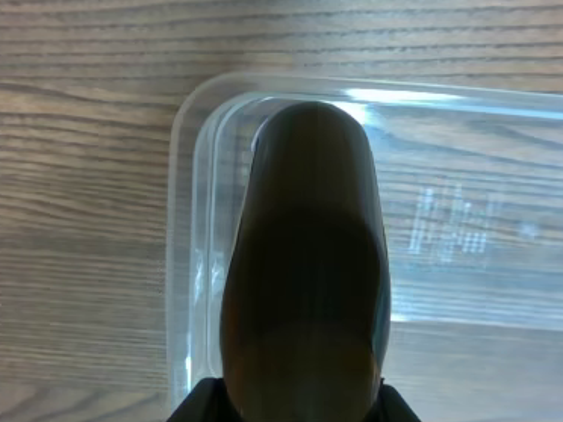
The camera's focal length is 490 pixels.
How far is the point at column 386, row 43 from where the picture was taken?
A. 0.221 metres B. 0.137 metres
A. 0.221 metres

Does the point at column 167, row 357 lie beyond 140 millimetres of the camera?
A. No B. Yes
B. Yes

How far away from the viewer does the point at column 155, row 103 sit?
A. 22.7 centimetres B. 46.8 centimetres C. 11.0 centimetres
A. 22.7 centimetres

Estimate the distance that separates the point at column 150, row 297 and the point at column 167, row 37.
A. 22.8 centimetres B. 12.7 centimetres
B. 12.7 centimetres

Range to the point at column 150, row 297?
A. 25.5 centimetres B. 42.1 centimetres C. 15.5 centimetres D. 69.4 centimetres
A. 25.5 centimetres

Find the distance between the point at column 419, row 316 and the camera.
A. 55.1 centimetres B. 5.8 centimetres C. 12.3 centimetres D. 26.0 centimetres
D. 26.0 centimetres

